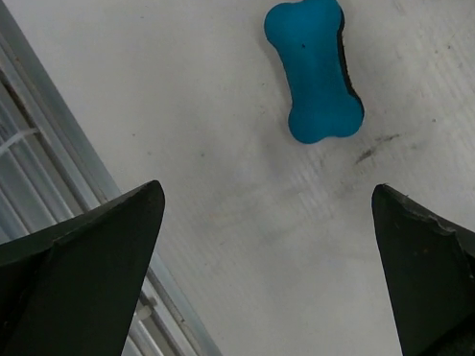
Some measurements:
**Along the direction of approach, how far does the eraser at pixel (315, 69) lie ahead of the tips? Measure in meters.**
0.070 m

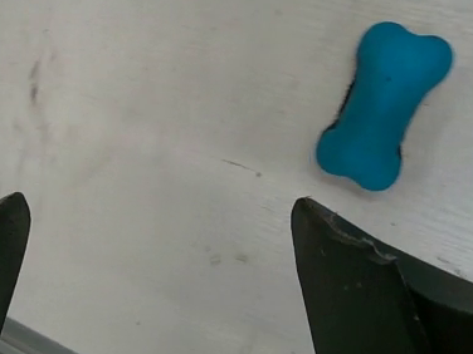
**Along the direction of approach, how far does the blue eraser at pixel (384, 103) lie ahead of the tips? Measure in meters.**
0.071 m

